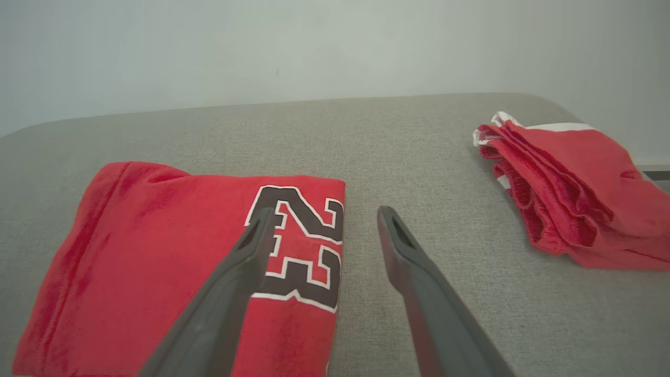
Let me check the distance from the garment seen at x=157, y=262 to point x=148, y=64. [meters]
About 0.55 m.
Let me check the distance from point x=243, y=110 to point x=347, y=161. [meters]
About 0.23 m.
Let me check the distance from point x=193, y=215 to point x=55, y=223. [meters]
About 0.18 m.
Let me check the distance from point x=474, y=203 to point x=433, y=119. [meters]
About 0.16 m.
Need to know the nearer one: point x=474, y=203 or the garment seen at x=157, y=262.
The garment seen at x=157, y=262 is closer to the camera.
